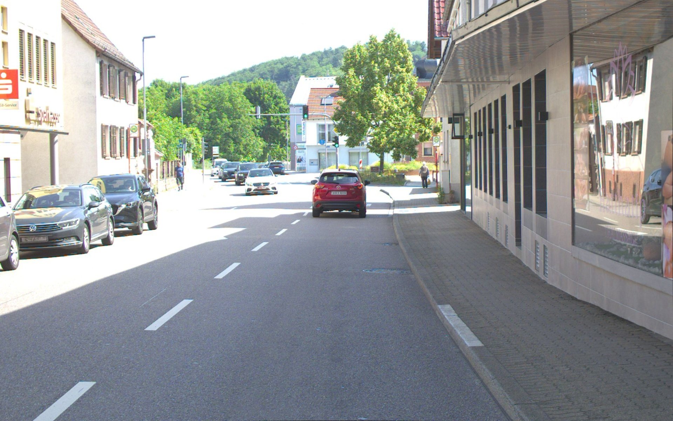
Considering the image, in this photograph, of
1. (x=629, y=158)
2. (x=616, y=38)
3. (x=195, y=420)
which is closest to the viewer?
(x=195, y=420)

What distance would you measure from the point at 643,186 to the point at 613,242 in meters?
2.41

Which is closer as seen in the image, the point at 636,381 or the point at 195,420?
the point at 195,420

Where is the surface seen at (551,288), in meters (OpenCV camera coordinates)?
(2.68, 1.00, 14.79)

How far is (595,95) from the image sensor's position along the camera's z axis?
12526 mm

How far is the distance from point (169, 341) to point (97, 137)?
130 feet

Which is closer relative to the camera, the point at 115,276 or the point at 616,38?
the point at 616,38

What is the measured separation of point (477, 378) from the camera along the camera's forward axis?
30.7 feet

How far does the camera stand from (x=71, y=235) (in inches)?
974

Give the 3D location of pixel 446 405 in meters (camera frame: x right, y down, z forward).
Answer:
(0.77, 1.36, 8.26)

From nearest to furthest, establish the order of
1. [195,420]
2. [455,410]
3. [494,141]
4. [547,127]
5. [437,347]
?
[195,420], [455,410], [437,347], [547,127], [494,141]

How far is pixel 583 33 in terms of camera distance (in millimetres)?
12719

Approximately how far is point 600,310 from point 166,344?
438 centimetres

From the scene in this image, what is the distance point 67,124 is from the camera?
40.8 meters

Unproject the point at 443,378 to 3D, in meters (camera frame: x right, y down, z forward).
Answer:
(0.86, 1.34, 9.44)

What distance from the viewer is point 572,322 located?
37.9ft

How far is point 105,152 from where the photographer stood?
4967 cm

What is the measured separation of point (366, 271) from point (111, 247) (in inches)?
337

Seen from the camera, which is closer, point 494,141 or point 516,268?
point 516,268

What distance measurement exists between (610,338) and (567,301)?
2978 millimetres

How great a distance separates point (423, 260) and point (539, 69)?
488 cm

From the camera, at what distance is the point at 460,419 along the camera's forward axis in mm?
7829

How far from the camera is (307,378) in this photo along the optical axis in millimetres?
9354
